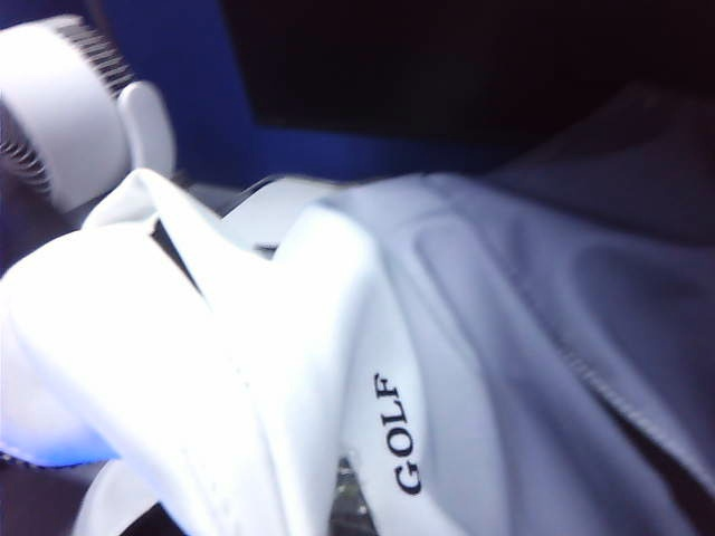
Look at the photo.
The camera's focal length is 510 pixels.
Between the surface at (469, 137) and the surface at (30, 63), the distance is 47.1 centimeters.
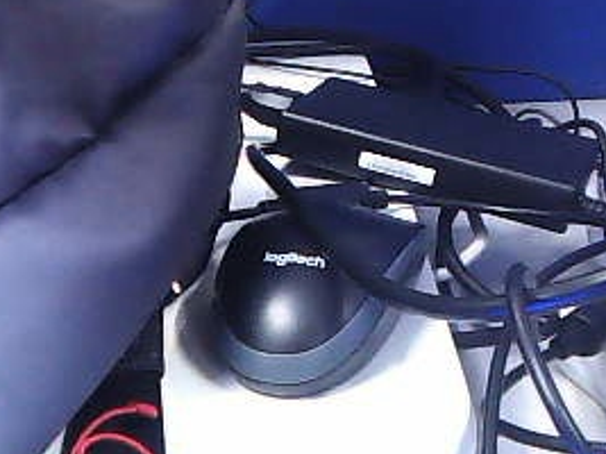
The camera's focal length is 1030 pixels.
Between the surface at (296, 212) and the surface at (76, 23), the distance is 10.8 centimeters.
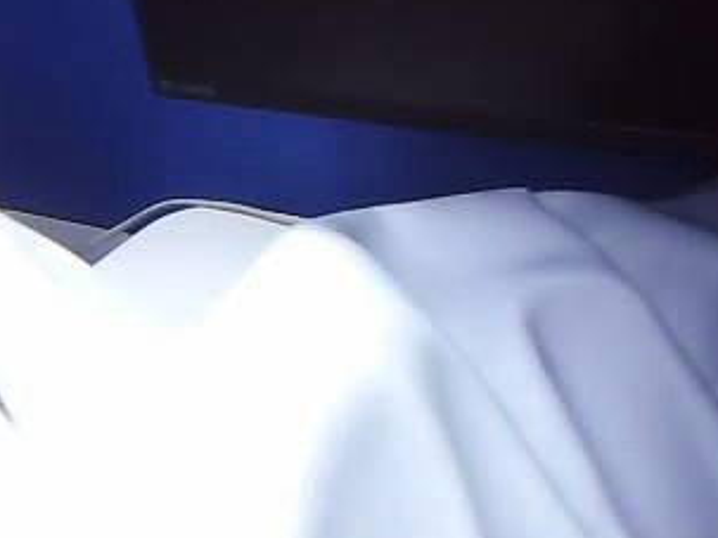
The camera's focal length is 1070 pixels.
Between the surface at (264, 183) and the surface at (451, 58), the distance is 25.9 centimeters.
